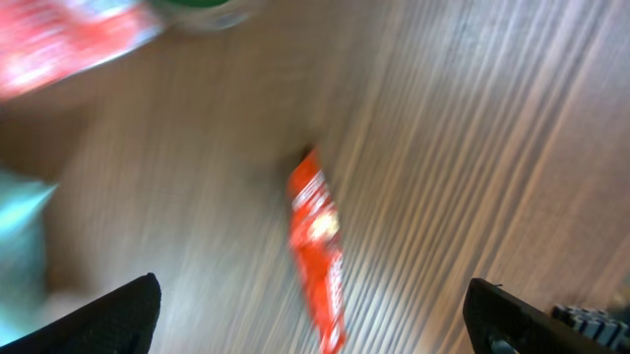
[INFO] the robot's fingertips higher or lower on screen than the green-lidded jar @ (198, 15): lower
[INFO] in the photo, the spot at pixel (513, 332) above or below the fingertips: below
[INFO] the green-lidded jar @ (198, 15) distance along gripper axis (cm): 10.7
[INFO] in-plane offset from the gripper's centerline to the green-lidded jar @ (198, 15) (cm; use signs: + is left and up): [5.8, 7.8]
